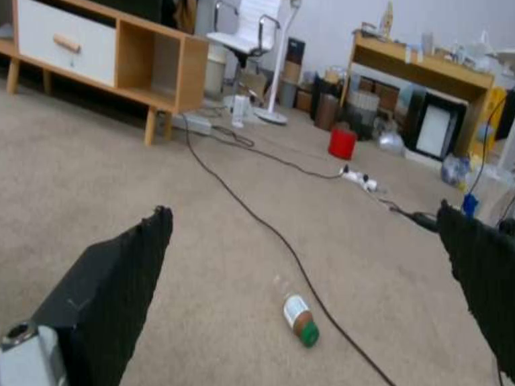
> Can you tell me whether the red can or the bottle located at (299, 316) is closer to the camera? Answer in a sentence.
Of the red can and the bottle located at (299, 316), nearest the camera position is the bottle.
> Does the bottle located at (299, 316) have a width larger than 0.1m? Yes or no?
no
